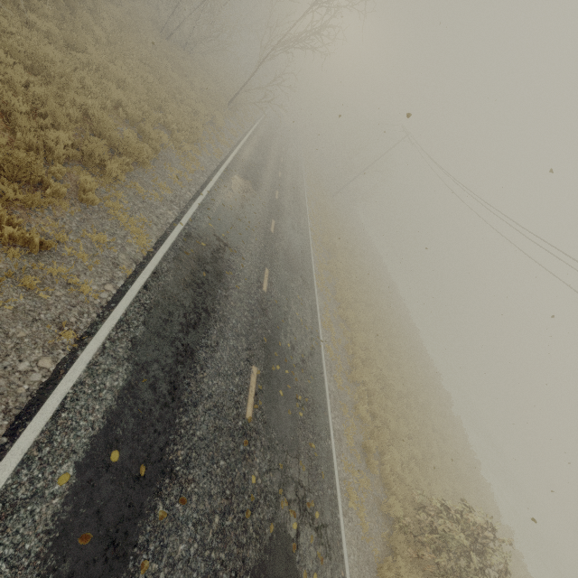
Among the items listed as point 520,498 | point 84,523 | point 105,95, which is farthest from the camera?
point 520,498

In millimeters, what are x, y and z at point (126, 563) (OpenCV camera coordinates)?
(-2160, 3653, 3852)

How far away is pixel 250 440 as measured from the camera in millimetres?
6492

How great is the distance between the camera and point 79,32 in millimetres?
10773

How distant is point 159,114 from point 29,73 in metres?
4.61

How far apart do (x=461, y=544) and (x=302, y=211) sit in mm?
20080

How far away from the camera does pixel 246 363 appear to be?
779 centimetres

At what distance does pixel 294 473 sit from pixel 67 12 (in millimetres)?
17647

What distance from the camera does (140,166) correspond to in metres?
9.41

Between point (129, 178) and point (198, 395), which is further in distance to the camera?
point (129, 178)

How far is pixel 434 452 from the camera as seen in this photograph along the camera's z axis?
15.8m

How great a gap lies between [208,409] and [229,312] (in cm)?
303

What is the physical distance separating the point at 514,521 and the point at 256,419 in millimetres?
28870

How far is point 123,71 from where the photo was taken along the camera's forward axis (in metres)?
11.9

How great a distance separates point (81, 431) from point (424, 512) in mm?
11498

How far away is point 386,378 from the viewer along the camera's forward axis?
1650 centimetres

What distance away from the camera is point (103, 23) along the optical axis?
1288 cm

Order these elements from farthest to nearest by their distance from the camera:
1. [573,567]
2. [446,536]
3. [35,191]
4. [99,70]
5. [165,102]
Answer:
[573,567]
[165,102]
[99,70]
[446,536]
[35,191]

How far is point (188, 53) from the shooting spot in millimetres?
21719

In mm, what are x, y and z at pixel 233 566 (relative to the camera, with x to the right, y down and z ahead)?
(-921, 4606, 4793)

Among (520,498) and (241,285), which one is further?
(520,498)

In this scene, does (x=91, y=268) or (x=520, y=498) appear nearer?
(x=91, y=268)

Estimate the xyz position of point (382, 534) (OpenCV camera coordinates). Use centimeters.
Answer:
(280, 735, 866)
